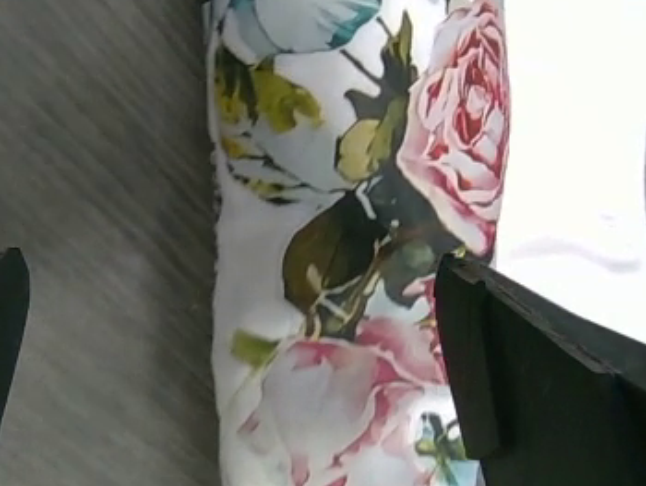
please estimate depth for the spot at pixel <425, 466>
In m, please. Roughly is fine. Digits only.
0.18
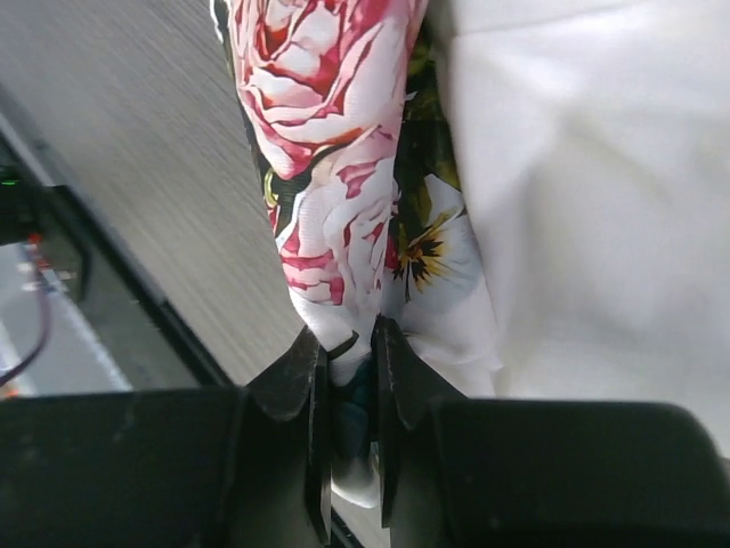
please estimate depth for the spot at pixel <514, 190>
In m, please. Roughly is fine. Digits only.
0.13
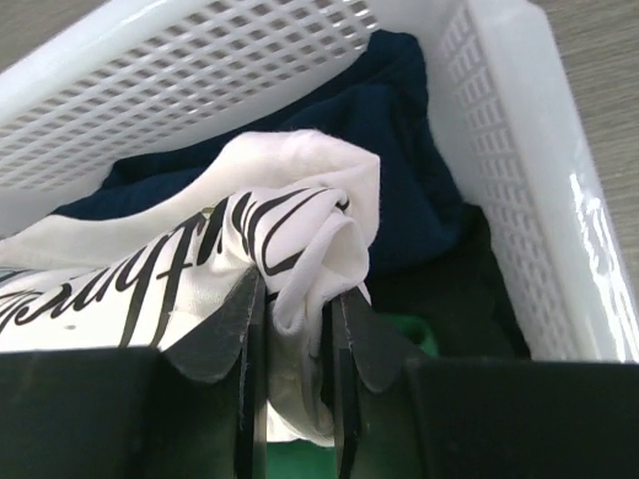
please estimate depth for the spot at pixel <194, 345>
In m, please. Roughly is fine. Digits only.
0.08
